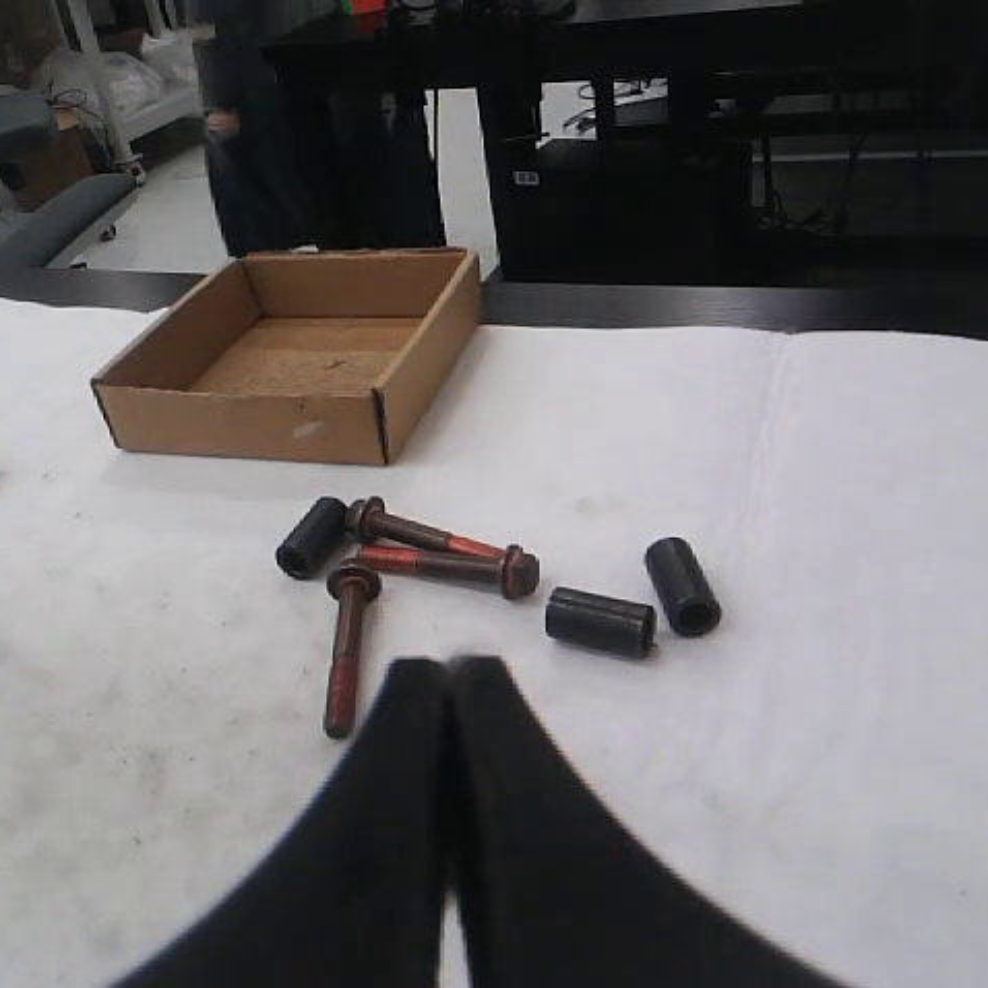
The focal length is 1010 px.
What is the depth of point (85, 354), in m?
0.619
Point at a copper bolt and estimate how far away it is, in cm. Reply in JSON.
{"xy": [511, 573], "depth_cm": 36.4}
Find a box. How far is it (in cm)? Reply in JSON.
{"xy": [296, 356], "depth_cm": 56.8}
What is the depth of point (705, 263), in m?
1.952
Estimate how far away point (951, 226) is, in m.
2.077
